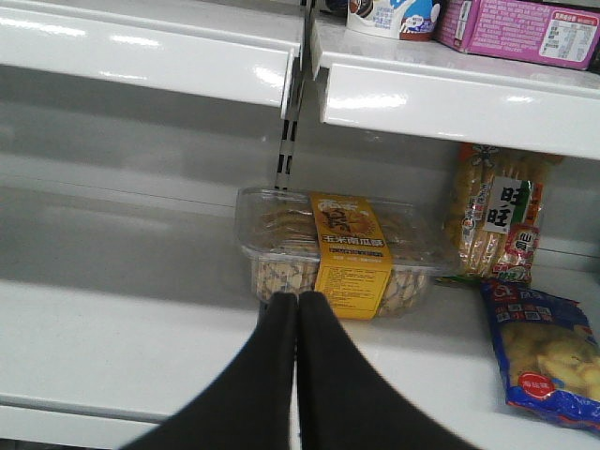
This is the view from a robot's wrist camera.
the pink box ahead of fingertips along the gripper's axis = 22 cm
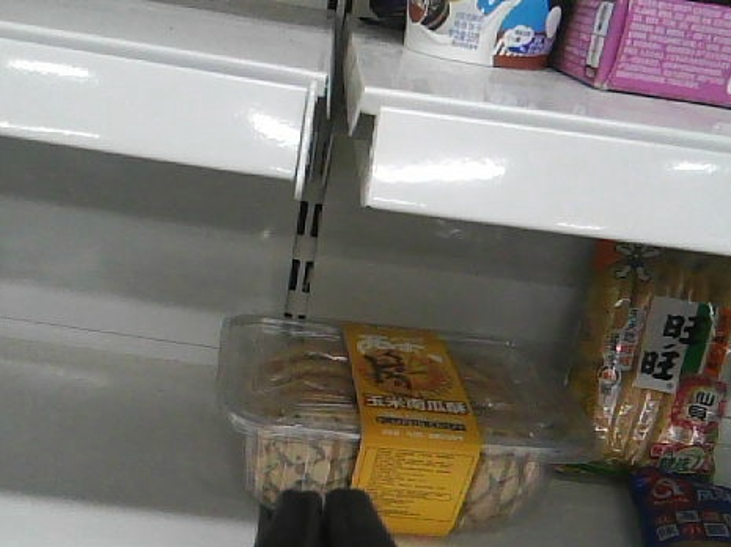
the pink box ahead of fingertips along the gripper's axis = 22 cm
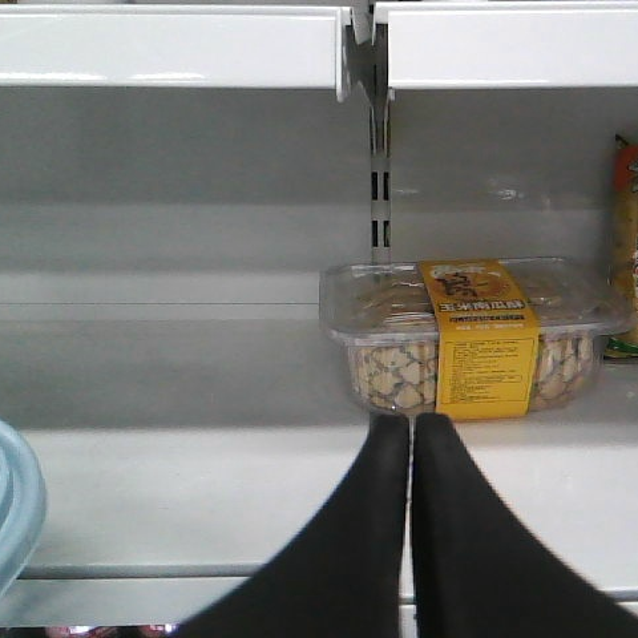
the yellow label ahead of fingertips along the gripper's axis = 33 cm
